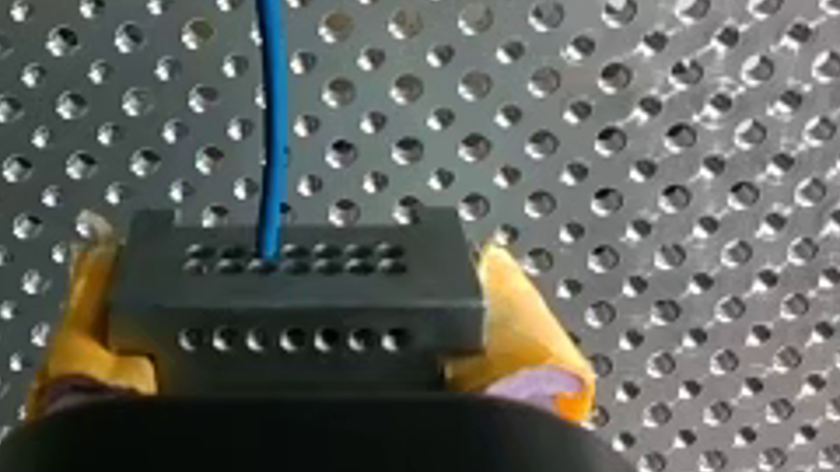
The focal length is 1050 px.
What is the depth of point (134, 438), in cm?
8.1
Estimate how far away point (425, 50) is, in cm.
30.7
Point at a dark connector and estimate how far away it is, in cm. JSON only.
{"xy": [302, 277], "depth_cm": 12.1}
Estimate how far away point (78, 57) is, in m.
0.311
